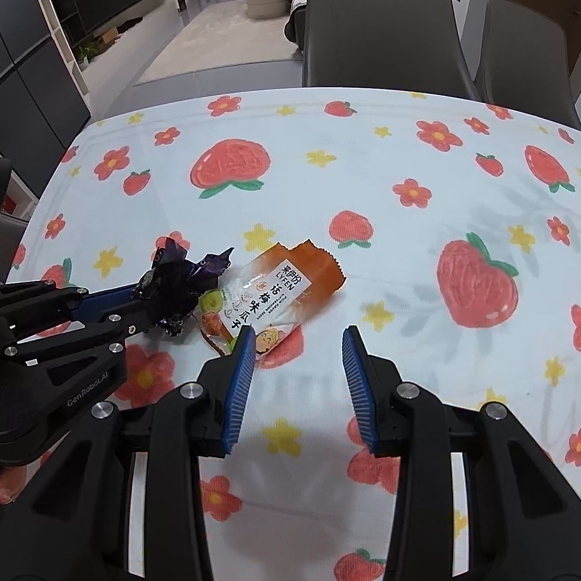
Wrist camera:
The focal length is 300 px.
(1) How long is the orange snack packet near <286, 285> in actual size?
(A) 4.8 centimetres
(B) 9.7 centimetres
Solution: B
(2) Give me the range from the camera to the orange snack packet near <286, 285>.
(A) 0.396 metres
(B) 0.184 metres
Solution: B
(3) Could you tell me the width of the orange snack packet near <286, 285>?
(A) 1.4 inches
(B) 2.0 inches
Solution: B
